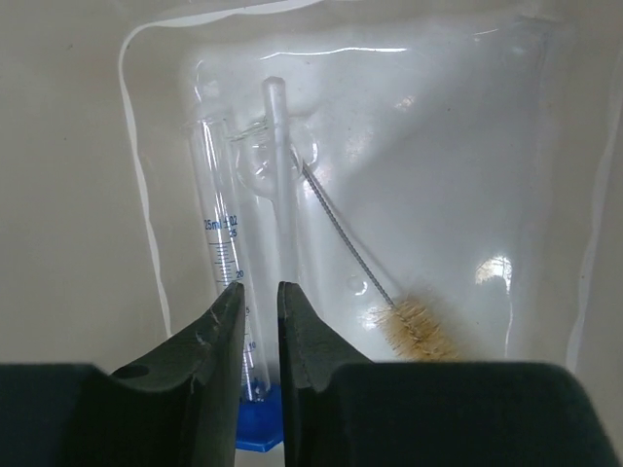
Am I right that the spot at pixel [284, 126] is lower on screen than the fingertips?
No
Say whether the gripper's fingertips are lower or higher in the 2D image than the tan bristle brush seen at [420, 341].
Higher
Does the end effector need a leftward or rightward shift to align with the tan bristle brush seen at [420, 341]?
Right
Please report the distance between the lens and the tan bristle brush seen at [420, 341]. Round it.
21 centimetres
